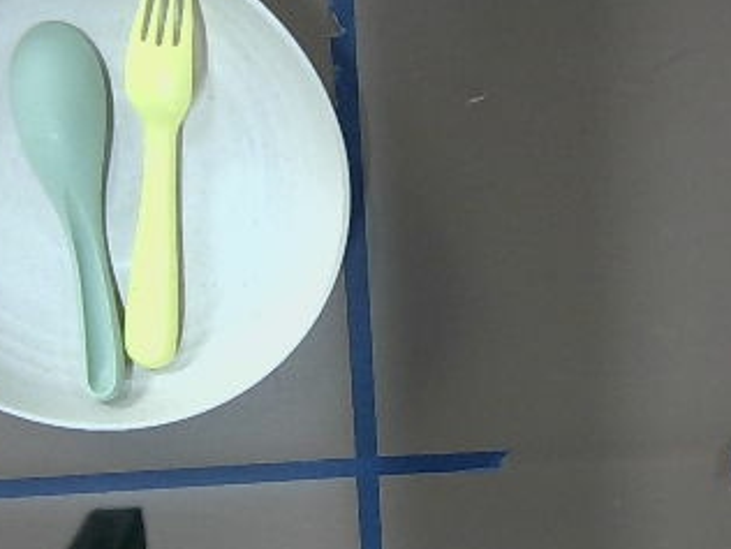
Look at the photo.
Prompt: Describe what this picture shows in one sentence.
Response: A green spoon and a yellow fork lie side by side on a white plate, which sits on a grey-brown surface marked with blue tape.

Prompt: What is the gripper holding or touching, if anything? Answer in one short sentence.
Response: The gripper does not appear to be holding or touching anything.

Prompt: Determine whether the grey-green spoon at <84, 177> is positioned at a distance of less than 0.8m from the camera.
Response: Yes.

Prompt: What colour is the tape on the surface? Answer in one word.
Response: Blue

